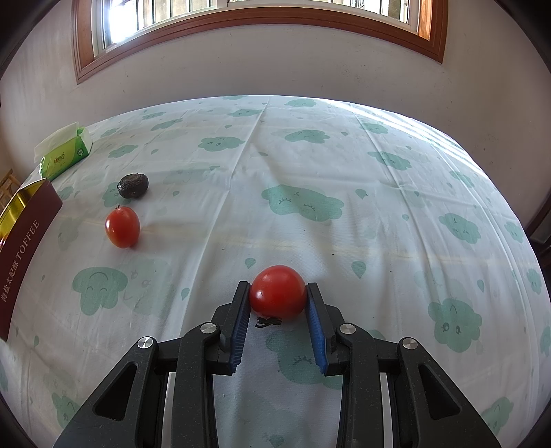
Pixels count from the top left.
A laser rangefinder at the camera fires one pulse that strikes both the red tomato at pixel x=278, y=289 and the dark wrinkled fruit at pixel x=133, y=185. Does the reflection off the red tomato at pixel x=278, y=289 come back earlier?
yes
Is it wrong to say the dark wrinkled fruit at pixel x=133, y=185 isn't to the right of the red tomato at pixel x=278, y=289?
no
If you cut the photo vertically between the dark wrinkled fruit at pixel x=133, y=185 and the red tomato at pixel x=278, y=289, would the red tomato at pixel x=278, y=289 be on the left-hand piece?
no
In a re-render with exponential distance fog, which would show stronger contrast, the dark wrinkled fruit at pixel x=133, y=185 or the red tomato at pixel x=278, y=289?
the red tomato
If you crop this photo a little at a time from the bottom edge, which of the red tomato at pixel x=278, y=289 or the dark wrinkled fruit at pixel x=133, y=185 gets cut off first?
the red tomato
